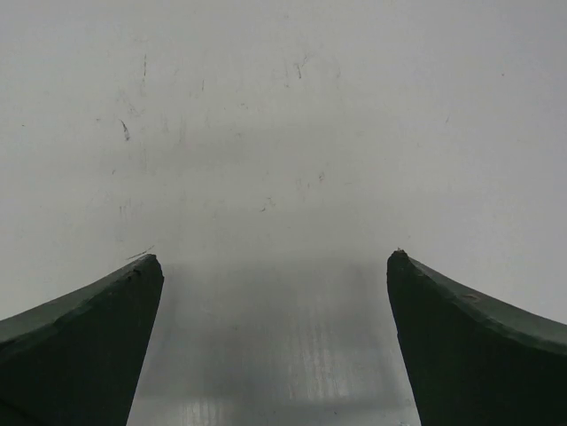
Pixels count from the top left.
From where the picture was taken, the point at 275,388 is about 152 millimetres away.
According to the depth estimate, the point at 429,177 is 181 millimetres from the camera.
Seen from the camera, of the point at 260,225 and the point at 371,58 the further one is the point at 371,58.
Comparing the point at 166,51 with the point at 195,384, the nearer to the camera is the point at 195,384.
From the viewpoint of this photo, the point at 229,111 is 192 millimetres away.
